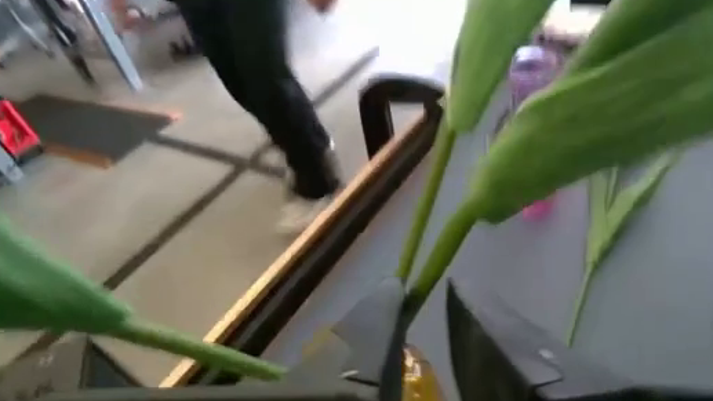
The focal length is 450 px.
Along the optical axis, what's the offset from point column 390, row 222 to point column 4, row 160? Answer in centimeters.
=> 199.0
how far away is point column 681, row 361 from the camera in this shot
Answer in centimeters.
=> 21.7
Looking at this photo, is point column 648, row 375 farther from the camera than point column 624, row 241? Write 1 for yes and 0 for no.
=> 0
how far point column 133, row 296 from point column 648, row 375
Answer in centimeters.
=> 167.6
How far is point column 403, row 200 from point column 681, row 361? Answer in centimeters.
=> 21.2
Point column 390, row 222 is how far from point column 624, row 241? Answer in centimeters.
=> 16.2
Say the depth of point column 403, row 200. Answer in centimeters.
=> 36.1
